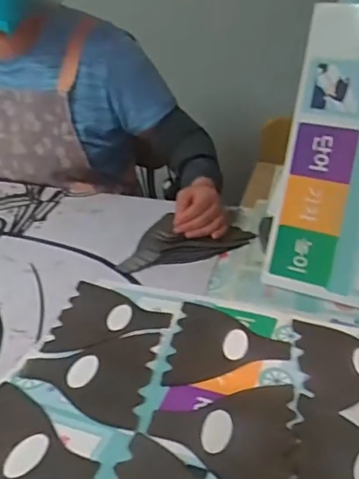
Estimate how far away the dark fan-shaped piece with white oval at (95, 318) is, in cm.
68.5
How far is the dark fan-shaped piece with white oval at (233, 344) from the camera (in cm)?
65.8
